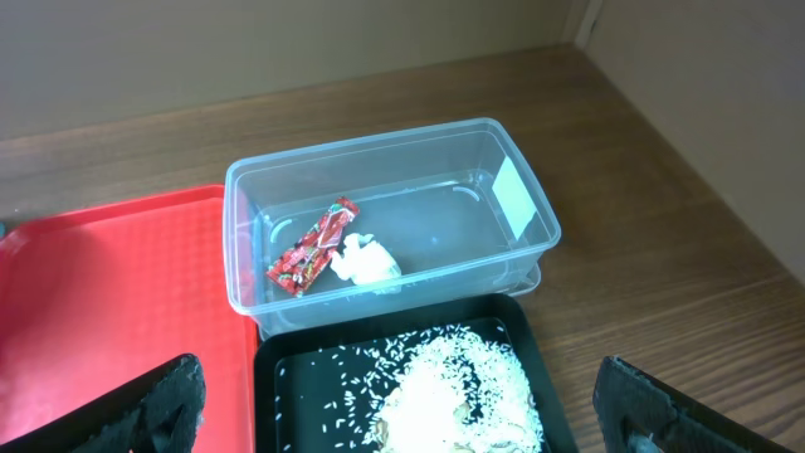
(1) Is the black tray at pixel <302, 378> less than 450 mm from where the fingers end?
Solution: Yes.
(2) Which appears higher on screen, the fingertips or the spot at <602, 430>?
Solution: The fingertips.
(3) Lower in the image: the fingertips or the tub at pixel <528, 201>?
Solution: The fingertips.
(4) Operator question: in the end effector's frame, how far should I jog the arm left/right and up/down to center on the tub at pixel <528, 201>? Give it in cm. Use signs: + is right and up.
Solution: (13.6, -8.6)
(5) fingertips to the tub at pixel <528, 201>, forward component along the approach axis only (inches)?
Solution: 13.1
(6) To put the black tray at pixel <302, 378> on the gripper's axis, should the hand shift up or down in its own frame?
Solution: down
